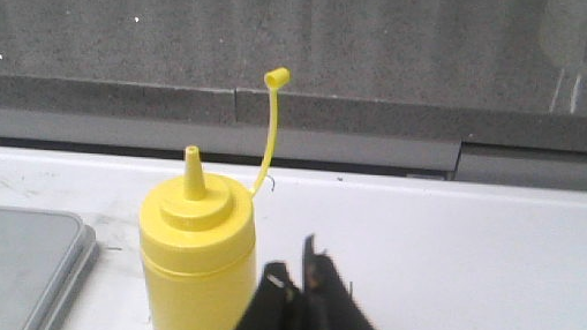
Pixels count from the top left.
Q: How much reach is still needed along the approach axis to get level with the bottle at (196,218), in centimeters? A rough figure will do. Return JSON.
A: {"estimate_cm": 15}
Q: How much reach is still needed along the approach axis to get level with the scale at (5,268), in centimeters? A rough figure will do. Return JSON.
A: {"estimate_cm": 26}
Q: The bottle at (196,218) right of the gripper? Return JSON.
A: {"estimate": false}
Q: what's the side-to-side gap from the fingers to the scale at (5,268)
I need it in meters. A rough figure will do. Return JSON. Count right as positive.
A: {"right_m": -0.21}
